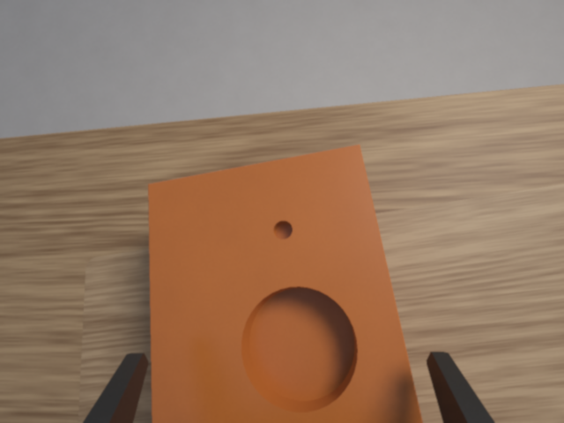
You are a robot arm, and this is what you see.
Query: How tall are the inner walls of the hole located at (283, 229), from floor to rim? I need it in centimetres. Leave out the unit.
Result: 0.7
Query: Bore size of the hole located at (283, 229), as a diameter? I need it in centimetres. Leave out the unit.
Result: 1.0
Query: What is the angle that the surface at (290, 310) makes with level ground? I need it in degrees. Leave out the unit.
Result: 0
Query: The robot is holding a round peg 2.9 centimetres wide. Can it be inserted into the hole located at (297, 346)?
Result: Yes
